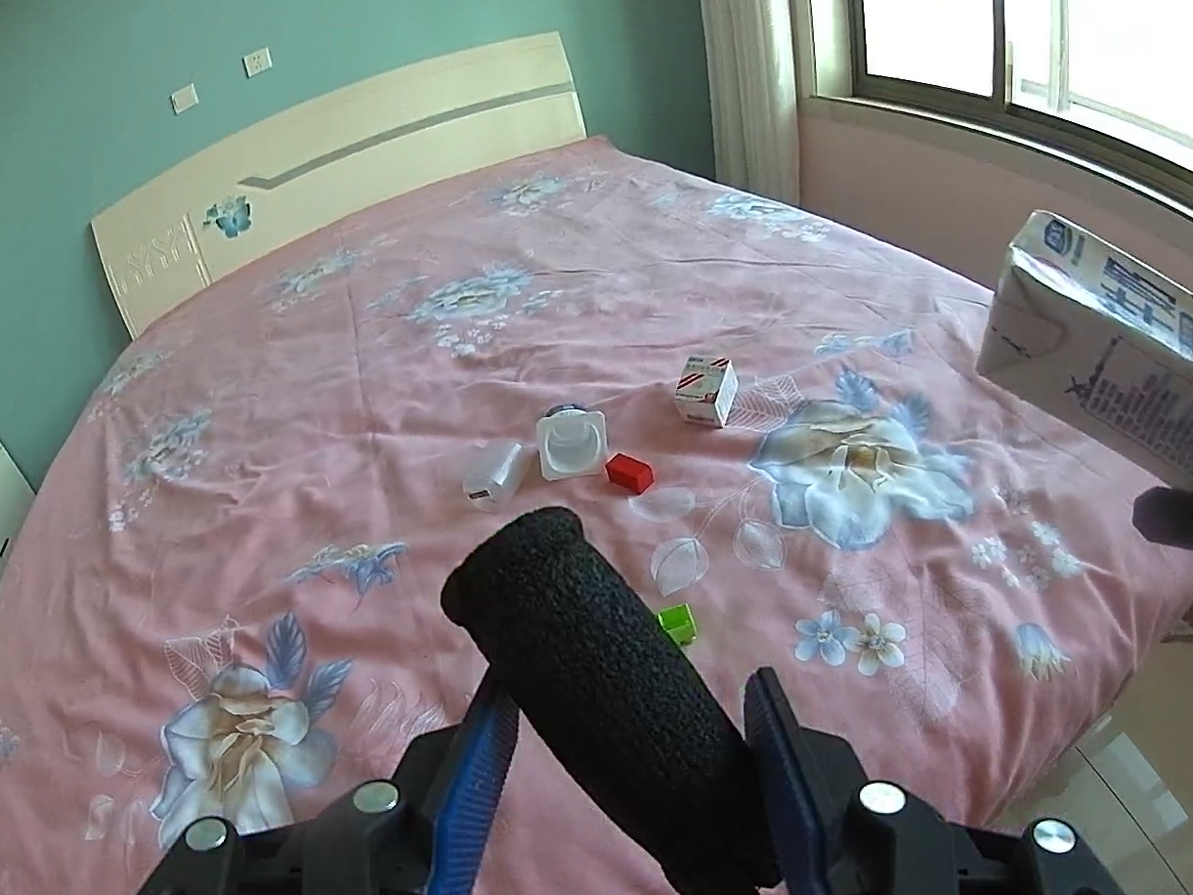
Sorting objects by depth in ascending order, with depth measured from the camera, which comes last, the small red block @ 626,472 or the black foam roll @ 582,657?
the small red block

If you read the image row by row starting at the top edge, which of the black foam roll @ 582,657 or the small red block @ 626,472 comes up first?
the small red block

